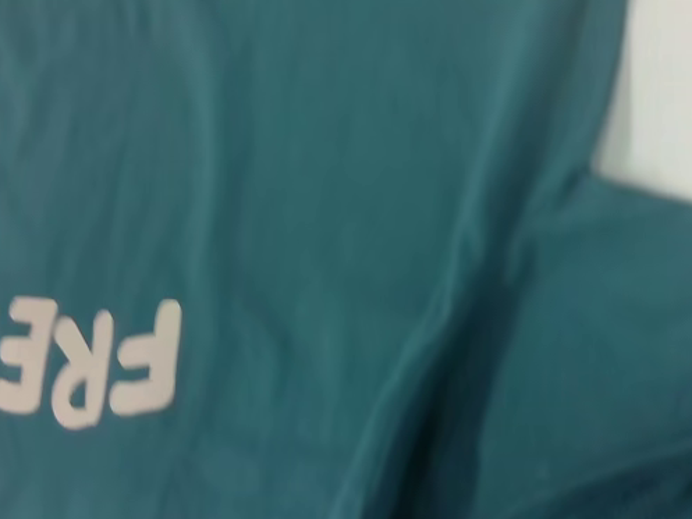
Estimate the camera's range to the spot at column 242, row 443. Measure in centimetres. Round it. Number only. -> 31
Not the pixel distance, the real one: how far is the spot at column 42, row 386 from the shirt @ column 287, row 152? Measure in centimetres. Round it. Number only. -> 15
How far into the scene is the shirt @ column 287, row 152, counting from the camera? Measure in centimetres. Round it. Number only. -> 35
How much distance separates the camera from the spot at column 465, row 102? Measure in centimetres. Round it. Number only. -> 31
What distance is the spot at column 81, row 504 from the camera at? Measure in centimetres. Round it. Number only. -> 34
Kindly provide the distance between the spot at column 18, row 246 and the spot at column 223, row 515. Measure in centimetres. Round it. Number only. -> 19
